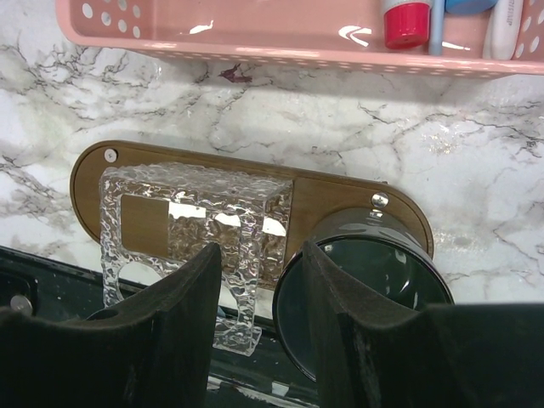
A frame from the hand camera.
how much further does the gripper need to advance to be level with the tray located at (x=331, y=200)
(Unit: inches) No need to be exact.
Roughly 3 in ahead of the tips.
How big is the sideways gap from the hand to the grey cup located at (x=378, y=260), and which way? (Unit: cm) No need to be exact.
Roughly 8 cm right.
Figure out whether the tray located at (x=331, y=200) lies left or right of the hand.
Should be right.
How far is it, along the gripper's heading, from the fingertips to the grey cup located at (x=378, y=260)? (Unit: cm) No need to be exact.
The grey cup located at (x=378, y=260) is 4 cm ahead.
